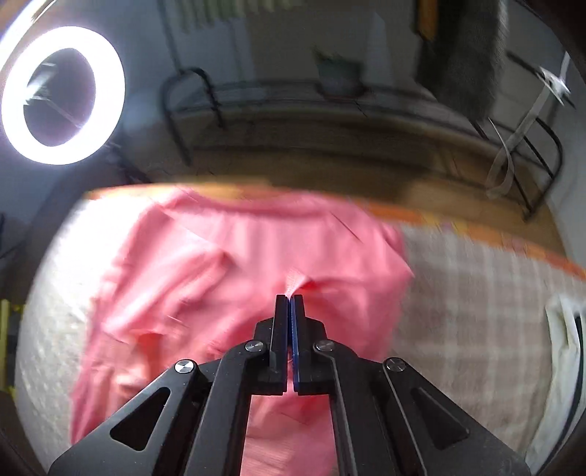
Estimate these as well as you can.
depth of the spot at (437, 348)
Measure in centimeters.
Seen from the camera, the spot at (437, 348) lies at a depth of 13.8 cm.
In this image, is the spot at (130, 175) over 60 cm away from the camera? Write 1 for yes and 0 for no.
0
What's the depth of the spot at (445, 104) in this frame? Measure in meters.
Seen from the camera, the spot at (445, 104) lies at a depth of 0.342 m.
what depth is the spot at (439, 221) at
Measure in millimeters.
The distance from the camera to the spot at (439, 221) is 199 mm.
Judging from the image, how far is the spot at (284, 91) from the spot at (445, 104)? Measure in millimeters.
Measured in 3D, the distance from the spot at (284, 91) to the spot at (445, 104) is 520 mm.
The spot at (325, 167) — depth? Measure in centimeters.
Measured from the camera, the spot at (325, 167) is 71.6 cm away.
